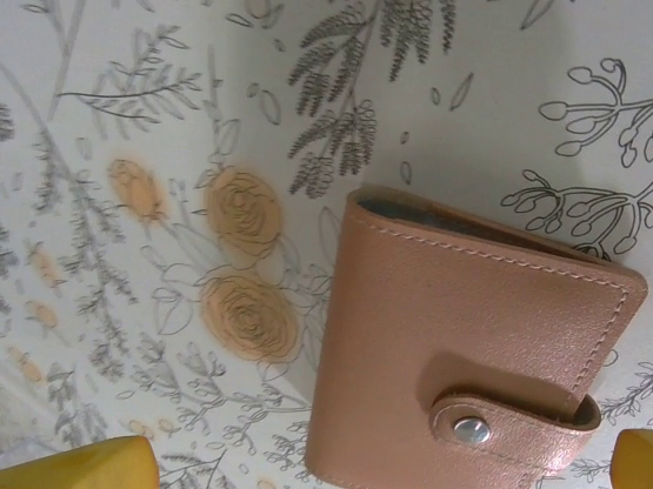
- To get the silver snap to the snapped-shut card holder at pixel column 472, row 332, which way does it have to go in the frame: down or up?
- Up
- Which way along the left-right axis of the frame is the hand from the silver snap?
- Left
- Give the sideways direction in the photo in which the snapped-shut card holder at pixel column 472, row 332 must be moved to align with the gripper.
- Left
